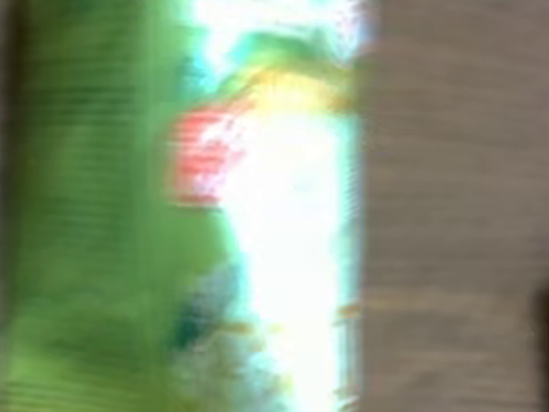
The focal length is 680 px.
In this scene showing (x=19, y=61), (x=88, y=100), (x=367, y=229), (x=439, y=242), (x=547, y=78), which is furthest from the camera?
(x=547, y=78)

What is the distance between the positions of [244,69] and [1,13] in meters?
0.059

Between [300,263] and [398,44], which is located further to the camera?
[398,44]

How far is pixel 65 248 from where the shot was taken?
11.3cm

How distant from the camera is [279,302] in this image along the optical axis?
0.371 ft

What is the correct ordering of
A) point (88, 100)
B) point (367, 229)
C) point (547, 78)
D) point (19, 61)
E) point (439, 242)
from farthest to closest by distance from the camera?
point (547, 78), point (439, 242), point (367, 229), point (19, 61), point (88, 100)

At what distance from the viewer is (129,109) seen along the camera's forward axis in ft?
0.338

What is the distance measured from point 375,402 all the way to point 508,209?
0.089m

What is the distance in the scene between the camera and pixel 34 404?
4.62 inches

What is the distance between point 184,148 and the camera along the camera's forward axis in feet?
0.339

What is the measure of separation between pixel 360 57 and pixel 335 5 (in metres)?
0.083

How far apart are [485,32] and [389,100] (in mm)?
55

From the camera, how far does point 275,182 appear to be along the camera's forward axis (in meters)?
0.112

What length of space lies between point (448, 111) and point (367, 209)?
4.9cm

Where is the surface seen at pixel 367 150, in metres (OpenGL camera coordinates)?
(0.025, 0.015, -0.206)

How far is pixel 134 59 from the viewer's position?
0.102m

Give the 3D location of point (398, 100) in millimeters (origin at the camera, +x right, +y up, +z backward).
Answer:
(35, 31, -216)

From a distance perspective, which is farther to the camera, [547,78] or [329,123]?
[547,78]

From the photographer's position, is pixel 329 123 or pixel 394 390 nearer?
pixel 329 123

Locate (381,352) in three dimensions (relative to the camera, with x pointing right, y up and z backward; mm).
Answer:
(31, -44, -209)

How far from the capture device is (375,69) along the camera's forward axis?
20.9 cm

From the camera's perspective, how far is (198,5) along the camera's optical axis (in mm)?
103

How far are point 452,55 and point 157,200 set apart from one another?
0.155 metres
